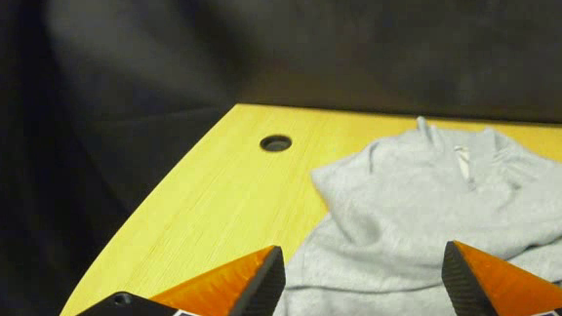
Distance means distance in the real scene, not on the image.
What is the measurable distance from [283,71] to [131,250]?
0.426 meters

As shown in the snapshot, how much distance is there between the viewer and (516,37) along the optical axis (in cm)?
37.8

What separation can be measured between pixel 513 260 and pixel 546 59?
1.388 feet

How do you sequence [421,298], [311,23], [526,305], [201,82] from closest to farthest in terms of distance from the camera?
[526,305] < [421,298] < [311,23] < [201,82]

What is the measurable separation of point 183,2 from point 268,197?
1.401ft

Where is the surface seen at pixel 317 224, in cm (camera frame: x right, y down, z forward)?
(3.7, 8.4, 33.7)

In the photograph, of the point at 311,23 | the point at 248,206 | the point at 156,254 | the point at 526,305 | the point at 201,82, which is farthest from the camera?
the point at 201,82

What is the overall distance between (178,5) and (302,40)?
0.260 meters

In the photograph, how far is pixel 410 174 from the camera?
39.1 centimetres

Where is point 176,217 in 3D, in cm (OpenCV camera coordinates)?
(-14.3, 9.0, 39.6)

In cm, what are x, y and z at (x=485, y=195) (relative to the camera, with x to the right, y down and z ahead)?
(25.2, 6.3, 33.2)

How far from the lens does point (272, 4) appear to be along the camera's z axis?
0.474 metres

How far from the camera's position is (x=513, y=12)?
1.161 ft

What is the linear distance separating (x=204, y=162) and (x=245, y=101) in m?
0.206

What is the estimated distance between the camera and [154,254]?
13.53 inches

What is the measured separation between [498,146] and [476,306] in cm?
40.2

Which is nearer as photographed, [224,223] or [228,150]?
[224,223]

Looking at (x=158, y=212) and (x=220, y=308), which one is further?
(x=158, y=212)

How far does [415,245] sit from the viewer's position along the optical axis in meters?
0.240

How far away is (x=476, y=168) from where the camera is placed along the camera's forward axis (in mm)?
371

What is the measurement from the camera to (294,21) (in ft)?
1.598

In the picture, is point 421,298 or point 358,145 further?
point 358,145

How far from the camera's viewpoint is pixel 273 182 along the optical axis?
1.429ft
